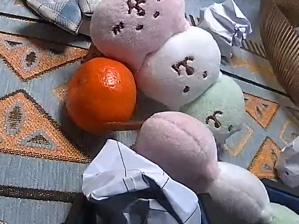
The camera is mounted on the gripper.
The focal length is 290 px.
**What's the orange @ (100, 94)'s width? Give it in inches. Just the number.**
1.5

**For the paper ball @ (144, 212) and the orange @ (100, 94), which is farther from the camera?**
orange

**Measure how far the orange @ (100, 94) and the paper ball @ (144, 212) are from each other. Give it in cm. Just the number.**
6.4

